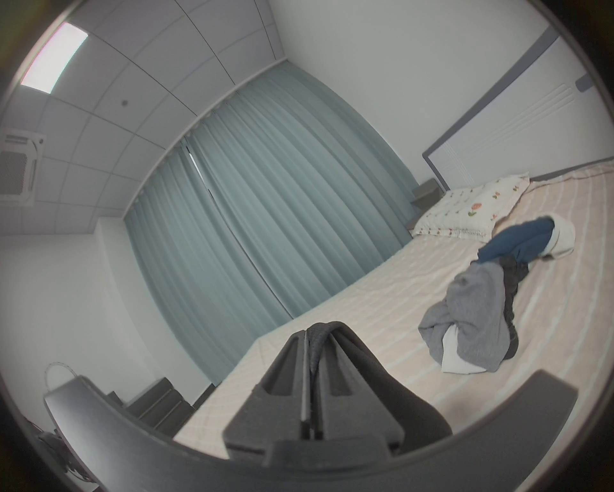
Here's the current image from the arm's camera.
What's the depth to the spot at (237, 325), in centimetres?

157.1 centimetres

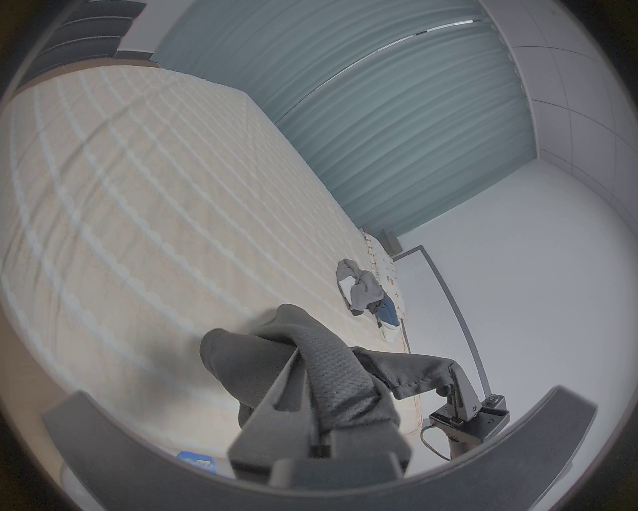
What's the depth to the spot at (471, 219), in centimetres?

134.9 centimetres

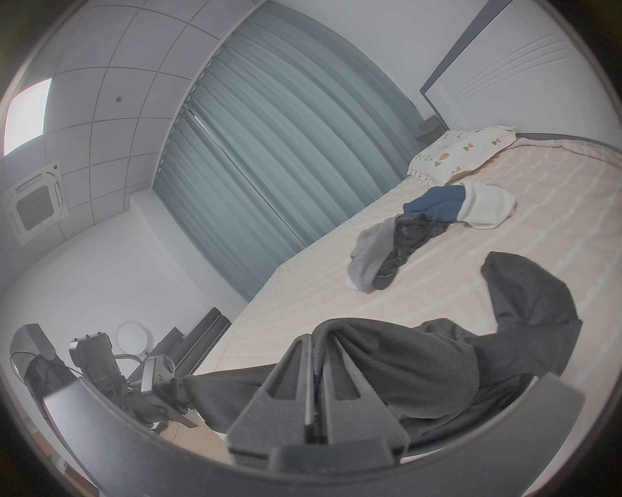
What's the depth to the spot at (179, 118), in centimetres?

154.0 centimetres

